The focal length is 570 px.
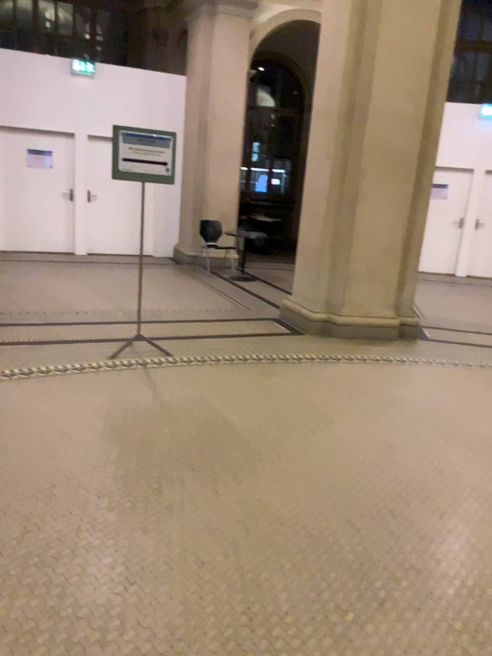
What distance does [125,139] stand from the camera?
4.40 meters

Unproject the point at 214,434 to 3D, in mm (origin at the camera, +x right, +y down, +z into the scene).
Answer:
(-189, 639, 3444)

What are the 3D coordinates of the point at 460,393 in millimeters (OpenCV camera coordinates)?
(1693, 519, 4521)

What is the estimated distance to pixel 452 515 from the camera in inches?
110

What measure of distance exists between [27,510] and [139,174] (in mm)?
2768

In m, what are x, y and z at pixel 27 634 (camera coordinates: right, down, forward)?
(-0.71, 1.00, 1.88)

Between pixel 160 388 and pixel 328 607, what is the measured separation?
7.55 ft

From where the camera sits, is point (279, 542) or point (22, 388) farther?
point (22, 388)

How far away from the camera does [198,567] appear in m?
2.28

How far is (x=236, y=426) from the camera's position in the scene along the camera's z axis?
3578mm

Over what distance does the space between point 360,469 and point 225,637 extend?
1.42 metres

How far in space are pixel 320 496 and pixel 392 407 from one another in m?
1.46

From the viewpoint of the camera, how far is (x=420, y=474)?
10.4 feet

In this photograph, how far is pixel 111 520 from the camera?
8.33 ft

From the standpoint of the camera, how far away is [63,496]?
8.84 ft

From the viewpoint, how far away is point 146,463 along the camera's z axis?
120 inches

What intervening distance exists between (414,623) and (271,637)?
53 cm

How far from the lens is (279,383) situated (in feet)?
14.6

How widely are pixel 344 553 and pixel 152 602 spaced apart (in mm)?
837
